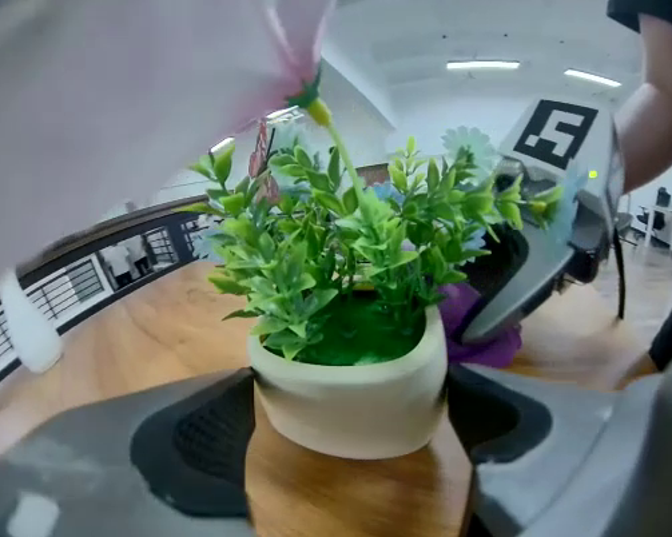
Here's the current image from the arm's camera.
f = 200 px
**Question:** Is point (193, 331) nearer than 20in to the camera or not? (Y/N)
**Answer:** Y

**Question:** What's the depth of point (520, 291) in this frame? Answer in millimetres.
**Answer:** Close to 102mm.

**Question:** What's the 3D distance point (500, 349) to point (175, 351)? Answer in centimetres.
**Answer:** Roughly 35.0cm in a straight line.

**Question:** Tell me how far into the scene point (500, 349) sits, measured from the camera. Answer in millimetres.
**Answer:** Maybe 120mm.

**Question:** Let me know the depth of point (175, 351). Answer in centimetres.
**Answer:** Somewhere near 21.6cm.

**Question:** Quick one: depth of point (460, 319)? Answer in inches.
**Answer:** It's 4.9in away.

